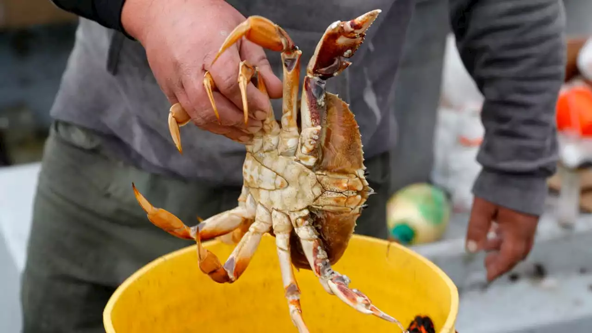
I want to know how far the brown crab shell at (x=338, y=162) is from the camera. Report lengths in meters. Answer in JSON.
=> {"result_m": 0.794}
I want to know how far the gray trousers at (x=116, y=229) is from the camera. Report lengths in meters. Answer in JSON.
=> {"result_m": 1.123}
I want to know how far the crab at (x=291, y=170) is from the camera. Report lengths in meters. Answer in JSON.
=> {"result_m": 0.794}
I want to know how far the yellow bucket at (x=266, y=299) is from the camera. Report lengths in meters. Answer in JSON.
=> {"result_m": 0.924}
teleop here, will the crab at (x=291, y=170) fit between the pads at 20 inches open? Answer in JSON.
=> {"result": true}
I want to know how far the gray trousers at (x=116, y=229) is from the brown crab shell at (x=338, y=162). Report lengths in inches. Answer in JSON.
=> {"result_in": 16.9}
